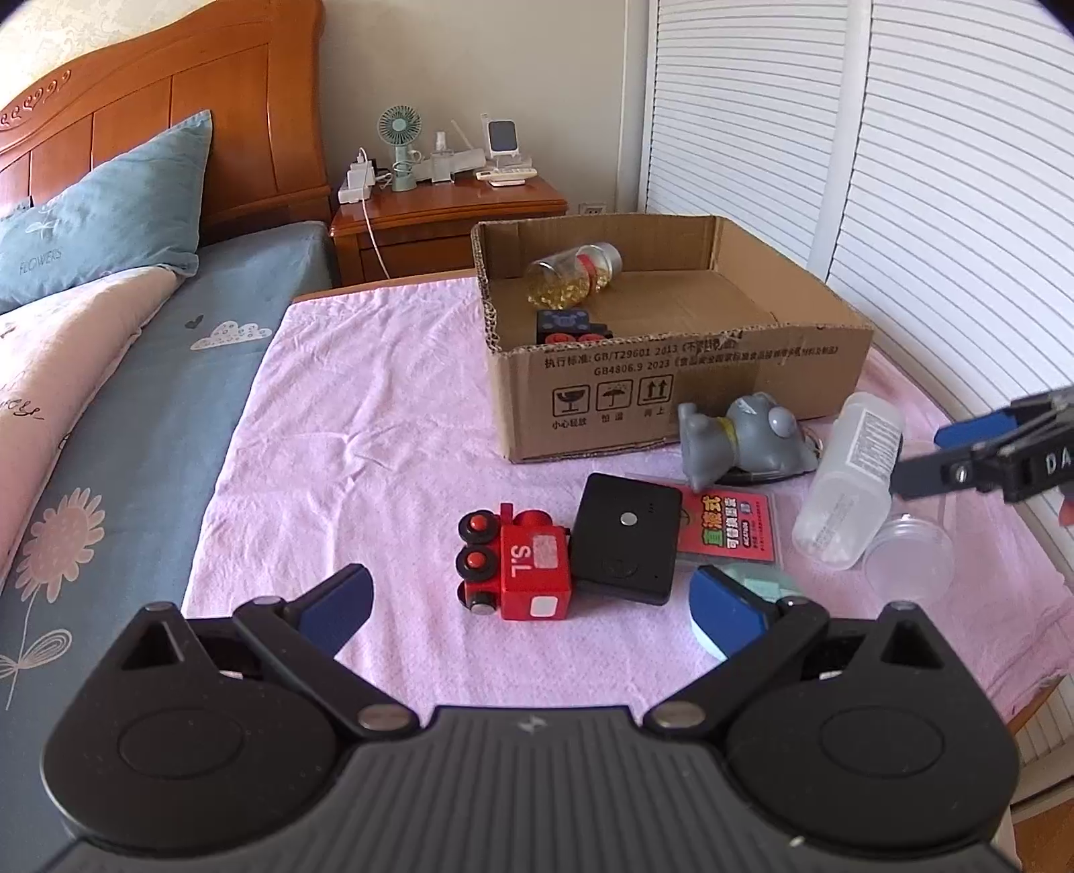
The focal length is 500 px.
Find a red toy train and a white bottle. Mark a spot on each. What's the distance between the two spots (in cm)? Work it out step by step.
Red toy train: at (512, 565), depth ≈ 21.0 cm
White bottle: at (848, 504), depth ≈ 20.5 cm
Difference in the image plane ≈ 16.2 cm
Depth difference = 21.0 - 20.5 = 0.5 cm
Straight-line distance = √(difference in the image plane² + depth difference²) = √(16.2² + 0.5²) = 16.2 cm
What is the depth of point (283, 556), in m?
0.245
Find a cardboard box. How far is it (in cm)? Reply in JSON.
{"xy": [710, 316], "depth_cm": 39.1}
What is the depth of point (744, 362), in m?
0.265
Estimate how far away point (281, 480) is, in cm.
28.5
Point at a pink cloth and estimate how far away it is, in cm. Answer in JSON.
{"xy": [363, 444], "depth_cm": 30.7}
